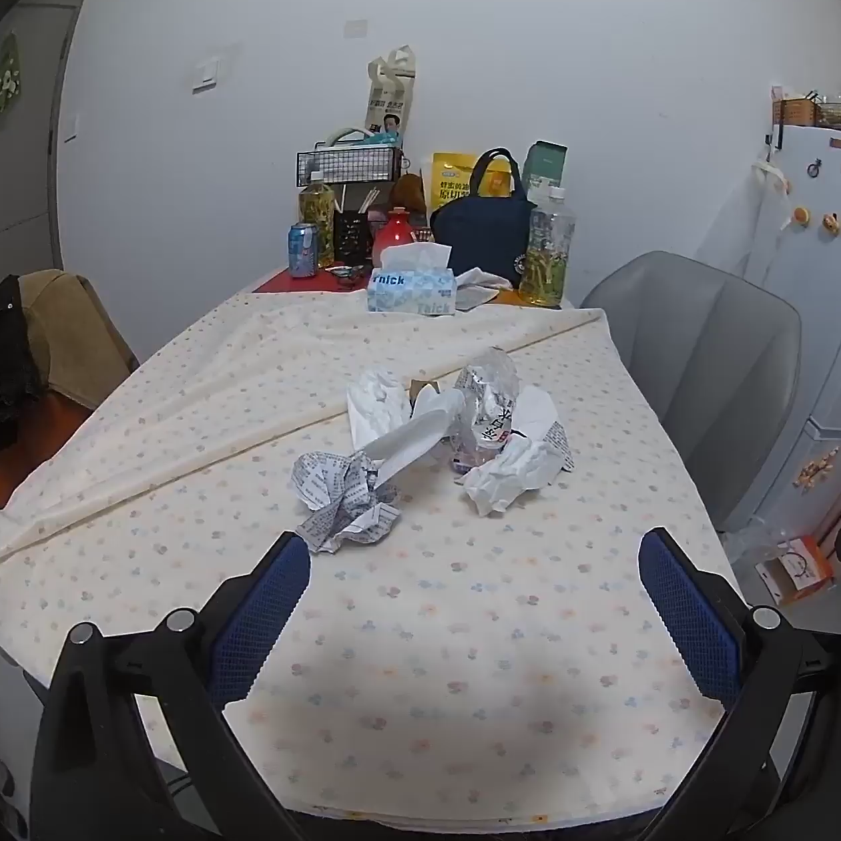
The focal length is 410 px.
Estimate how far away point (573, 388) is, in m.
0.497
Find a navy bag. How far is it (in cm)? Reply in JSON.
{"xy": [485, 230], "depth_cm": 76.4}
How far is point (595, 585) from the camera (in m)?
0.260
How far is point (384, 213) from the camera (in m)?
0.960
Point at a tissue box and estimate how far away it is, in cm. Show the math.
Location: (407, 291)
Endpoints: (366, 291), (455, 291)
Apparent span = 455 - 366 = 89 px
Physical span ≈ 13.6 cm
Depth = focal length · physical span / apparent span = 410 · 13.6 / 89 = 62.7 cm
